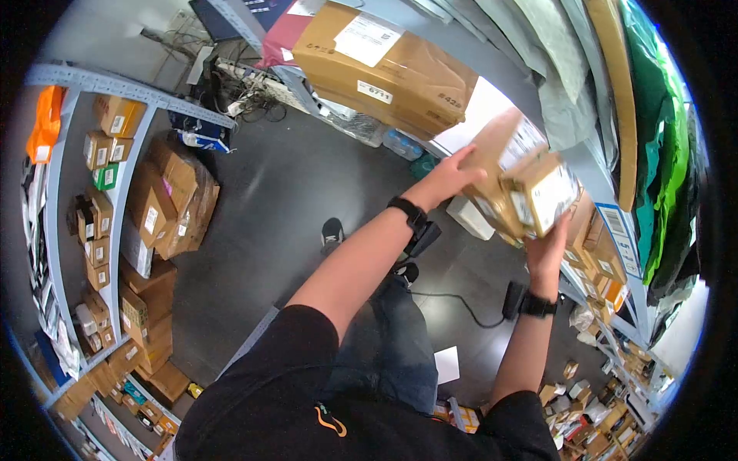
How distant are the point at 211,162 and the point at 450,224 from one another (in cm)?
121.9

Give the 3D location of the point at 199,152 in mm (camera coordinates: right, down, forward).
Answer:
(-871, -405, 943)

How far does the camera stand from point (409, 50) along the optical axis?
264mm

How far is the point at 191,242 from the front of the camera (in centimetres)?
96.0

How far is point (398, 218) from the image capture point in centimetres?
34.2

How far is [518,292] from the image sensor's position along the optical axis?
1.103ft

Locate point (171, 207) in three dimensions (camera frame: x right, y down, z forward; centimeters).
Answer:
(-96.0, -11.1, 85.6)

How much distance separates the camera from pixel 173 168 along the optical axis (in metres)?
0.800

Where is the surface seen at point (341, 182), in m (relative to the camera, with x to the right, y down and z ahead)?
(-0.145, -0.253, 1.216)

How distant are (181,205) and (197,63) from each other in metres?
0.674

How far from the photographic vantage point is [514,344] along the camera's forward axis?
33.2cm

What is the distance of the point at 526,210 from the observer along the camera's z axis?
0.325 metres

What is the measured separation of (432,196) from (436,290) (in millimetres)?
918

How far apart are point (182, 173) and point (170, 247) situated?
15.57 inches

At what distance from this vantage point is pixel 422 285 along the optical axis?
1161mm

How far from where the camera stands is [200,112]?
0.725 m

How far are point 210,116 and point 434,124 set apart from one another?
978 millimetres
